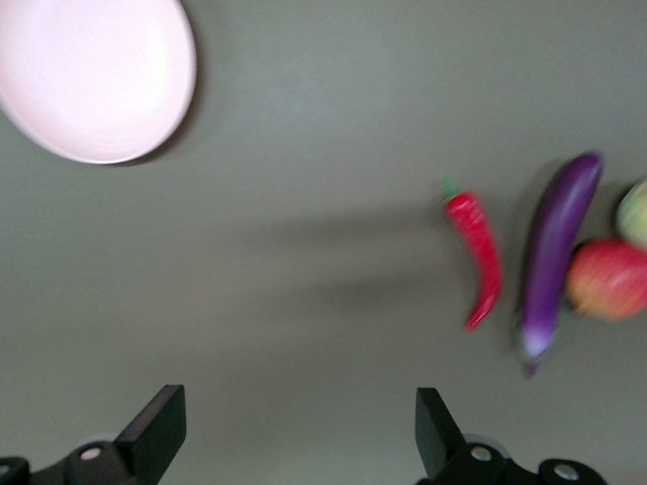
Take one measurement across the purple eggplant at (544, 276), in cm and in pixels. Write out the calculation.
True size ≈ 22.5 cm
Endpoints: (522, 354), (580, 155)
Apparent size = √((580 - 522)² + (354 - 155)²) = 207 px
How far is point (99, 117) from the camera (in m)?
0.40
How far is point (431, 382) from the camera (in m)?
0.47
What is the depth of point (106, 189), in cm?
42.0
